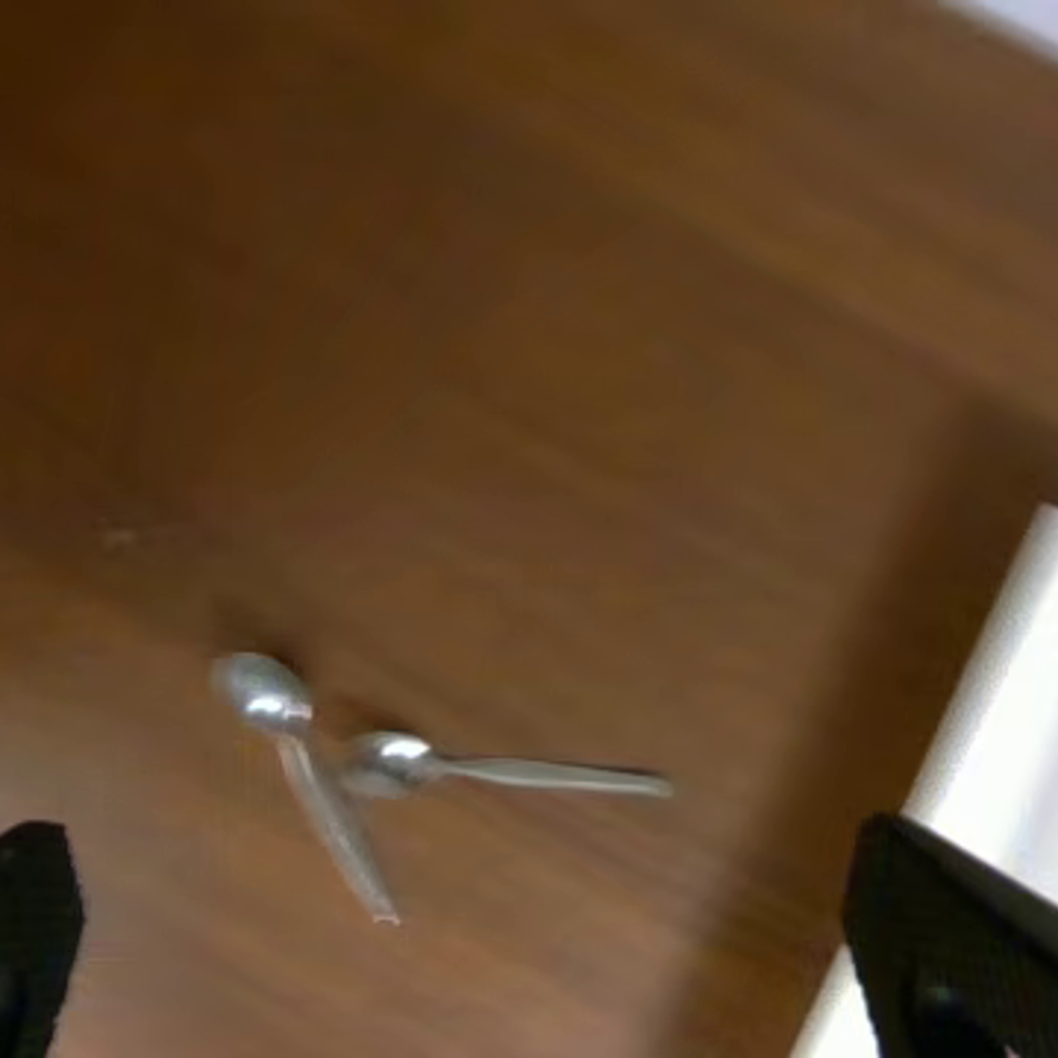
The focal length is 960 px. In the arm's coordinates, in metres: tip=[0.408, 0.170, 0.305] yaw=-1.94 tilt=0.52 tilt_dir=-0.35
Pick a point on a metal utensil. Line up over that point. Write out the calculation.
Metal utensil: at (254, 680)
Going straight down, the gripper lands at: (472, 655)
Error right in the picture ≈ -0.093 m
Error up in the picture ≈ -0.011 m
Picture right, in the arm's axes = (cos(yaw), sin(yaw)) = (cos(-1.94), sin(-1.94)) = (-0.361, -0.933)
Picture up, in the arm's axes = (-sin(yaw), cos(yaw)) = (0.933, -0.361)
Move = error right * picture right + error up * picture up = -0.093 * (-0.361, -0.933) + (-0.011) * (0.933, -0.361) = (0.023, 0.091) m
Target = tip + move = (0.408, 0.170) + (0.023, 0.091) = (0.431, 0.261) m
Length of the move = sqrt(0.023^2 + 0.091^2) = 0.094 m
Lined up already (within 0.02 m)? 0.094 >= 0.02, so no
